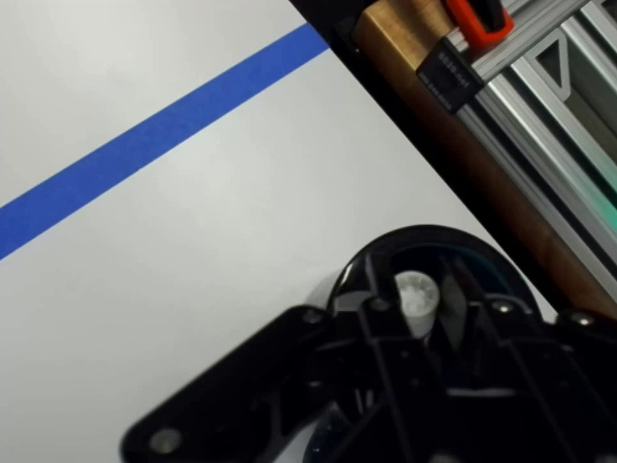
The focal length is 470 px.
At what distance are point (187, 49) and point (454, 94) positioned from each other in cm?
17.0

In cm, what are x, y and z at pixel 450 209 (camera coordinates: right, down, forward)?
(9.6, -1.5, 31.5)

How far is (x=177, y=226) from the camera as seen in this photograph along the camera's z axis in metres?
0.275

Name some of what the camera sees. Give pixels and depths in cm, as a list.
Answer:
- orange clamp (481, 29): 26.7 cm
- marker (419, 296): 16.5 cm

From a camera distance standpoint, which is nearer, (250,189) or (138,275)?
(138,275)

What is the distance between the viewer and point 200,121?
11.52 inches

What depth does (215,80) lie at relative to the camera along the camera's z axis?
0.301m

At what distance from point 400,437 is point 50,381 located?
22.7cm

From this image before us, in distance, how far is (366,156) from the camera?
31.1cm

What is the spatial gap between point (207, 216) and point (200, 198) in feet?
0.038

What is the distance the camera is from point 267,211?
288 millimetres

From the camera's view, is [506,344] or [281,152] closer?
[506,344]

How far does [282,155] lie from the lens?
29.9 centimetres

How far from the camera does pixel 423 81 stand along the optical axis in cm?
30.1

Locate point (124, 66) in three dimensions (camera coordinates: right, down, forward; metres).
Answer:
(-0.111, -0.100, 0.291)

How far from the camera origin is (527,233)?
31.7 centimetres

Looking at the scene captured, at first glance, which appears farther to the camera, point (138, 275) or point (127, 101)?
point (127, 101)

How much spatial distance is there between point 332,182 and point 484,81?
0.353ft
